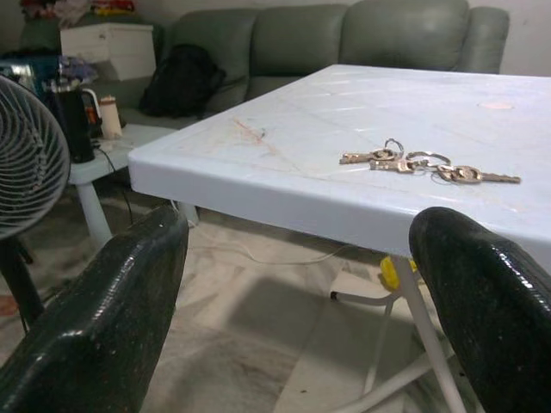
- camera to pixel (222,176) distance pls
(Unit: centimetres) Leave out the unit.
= 32.3
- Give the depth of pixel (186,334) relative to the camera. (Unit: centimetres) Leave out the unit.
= 105.0
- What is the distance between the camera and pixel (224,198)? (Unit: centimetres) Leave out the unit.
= 33.0
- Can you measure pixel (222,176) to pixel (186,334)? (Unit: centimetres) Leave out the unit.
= 86.9
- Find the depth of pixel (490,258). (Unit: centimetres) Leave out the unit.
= 6.8
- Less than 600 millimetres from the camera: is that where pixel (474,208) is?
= Yes.
